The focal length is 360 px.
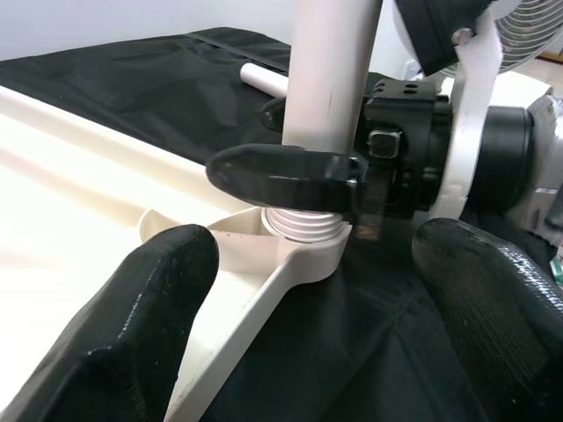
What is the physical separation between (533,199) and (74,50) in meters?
0.520

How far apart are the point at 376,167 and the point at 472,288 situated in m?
0.081

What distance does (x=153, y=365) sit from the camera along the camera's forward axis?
0.063 m

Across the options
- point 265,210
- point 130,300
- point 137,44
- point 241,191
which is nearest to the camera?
point 130,300

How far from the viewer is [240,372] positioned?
0.171 metres

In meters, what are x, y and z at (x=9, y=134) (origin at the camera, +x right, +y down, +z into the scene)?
(-0.206, -0.056, 0.261)

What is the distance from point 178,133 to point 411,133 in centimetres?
23.8

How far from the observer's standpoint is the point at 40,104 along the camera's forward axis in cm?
26.1

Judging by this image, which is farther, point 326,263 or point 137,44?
point 137,44

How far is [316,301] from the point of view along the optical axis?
0.676 ft

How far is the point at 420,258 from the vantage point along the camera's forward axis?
0.318ft

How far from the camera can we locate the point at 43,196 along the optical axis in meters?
0.231

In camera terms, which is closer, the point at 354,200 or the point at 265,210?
the point at 354,200

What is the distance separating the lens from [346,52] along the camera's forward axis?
0.458 feet

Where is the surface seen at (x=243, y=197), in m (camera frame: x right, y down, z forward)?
(-0.019, -0.006, 0.158)

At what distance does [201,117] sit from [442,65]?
0.268 m

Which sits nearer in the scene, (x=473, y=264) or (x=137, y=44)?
(x=473, y=264)

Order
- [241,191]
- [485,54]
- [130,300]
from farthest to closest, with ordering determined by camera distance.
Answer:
[241,191], [485,54], [130,300]

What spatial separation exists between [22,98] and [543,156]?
32.9cm

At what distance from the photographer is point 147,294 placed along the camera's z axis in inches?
2.50

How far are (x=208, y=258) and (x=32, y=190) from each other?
0.674 feet

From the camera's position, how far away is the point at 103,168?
245 millimetres

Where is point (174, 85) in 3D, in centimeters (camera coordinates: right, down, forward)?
(-12.7, -14.2, 40.4)
